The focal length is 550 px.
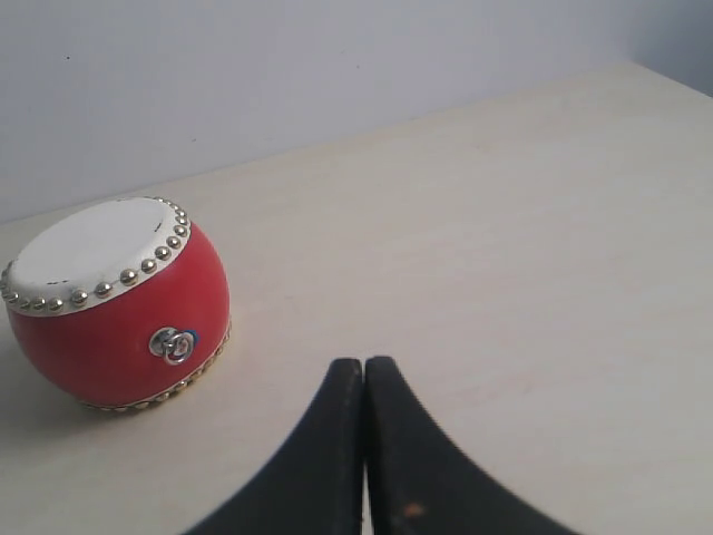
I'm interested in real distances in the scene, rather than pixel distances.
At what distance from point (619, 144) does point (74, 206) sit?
2.009 feet

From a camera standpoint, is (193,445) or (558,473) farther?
(193,445)

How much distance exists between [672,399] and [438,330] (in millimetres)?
139

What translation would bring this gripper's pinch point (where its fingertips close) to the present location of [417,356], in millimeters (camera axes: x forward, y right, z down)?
(240, 40, 38)

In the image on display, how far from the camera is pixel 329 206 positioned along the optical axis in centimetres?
54.2

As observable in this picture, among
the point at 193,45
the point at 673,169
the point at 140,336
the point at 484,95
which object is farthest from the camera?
the point at 484,95

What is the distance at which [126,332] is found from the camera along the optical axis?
0.33 m

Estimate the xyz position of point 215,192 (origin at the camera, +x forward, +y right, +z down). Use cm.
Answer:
(62.0, -15.6, -6.1)

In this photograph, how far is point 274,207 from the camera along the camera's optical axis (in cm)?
56.3

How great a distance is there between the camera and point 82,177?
656mm

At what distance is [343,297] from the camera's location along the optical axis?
0.42 meters

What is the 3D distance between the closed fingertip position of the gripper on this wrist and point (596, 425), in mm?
224

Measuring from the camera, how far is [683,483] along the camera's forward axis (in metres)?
0.26

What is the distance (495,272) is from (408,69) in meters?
0.32

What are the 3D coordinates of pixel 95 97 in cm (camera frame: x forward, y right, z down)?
(60.0, -28.0, -16.1)

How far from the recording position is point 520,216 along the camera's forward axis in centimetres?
46.1

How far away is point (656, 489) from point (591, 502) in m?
0.03

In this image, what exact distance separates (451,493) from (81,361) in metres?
0.32

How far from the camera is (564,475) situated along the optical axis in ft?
0.91

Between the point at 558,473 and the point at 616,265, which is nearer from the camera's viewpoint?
the point at 558,473

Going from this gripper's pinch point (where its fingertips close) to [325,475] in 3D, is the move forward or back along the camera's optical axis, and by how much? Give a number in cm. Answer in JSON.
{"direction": "back", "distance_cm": 4.6}

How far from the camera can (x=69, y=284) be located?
319mm

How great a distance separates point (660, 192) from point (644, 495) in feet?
0.89

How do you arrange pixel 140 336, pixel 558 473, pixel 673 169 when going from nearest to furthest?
pixel 558 473
pixel 140 336
pixel 673 169

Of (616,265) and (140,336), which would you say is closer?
(140,336)

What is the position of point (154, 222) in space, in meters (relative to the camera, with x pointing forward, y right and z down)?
(0.358, -0.130, -0.016)

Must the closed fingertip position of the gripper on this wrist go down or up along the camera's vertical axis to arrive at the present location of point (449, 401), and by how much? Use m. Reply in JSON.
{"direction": "down", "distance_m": 0.058}
